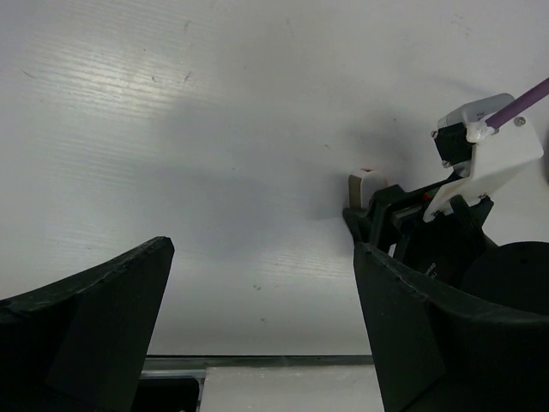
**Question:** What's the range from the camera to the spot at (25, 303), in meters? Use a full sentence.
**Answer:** The distance between the lens and the spot at (25, 303) is 0.076 meters.

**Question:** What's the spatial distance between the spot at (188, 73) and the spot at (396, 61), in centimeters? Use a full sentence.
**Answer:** The Euclidean distance from the spot at (188, 73) to the spot at (396, 61) measures 19.9 centimeters.

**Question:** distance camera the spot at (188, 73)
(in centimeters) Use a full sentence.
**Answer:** Looking through the camera, the spot at (188, 73) is about 28.1 centimeters away.

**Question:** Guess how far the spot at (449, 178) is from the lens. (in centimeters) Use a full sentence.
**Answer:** Seen from the camera, the spot at (449, 178) lies at a depth of 22.5 centimeters.

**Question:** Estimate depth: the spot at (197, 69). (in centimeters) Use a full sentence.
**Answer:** In this image, the depth of the spot at (197, 69) is roughly 28.2 centimeters.

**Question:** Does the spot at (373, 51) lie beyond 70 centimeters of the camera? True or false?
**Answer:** False.

